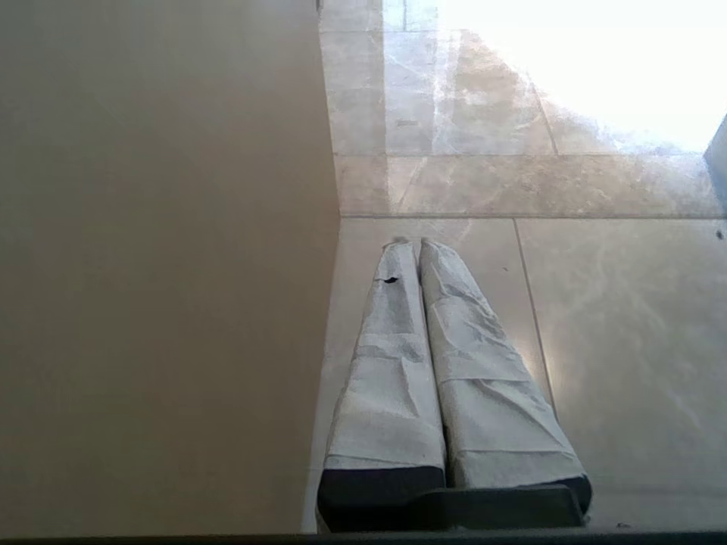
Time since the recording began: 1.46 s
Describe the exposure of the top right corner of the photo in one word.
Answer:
Overexposed
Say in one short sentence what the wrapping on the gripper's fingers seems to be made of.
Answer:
It seems to be made of wrinkled, pale tape.
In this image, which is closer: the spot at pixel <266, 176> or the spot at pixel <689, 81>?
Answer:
the spot at pixel <266, 176>
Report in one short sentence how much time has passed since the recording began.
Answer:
1.46 s have passed since the recording began.
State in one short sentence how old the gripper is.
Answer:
I can't tell the gripper's age from the photo.
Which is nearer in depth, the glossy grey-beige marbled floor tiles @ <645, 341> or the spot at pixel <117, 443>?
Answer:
the spot at pixel <117, 443>
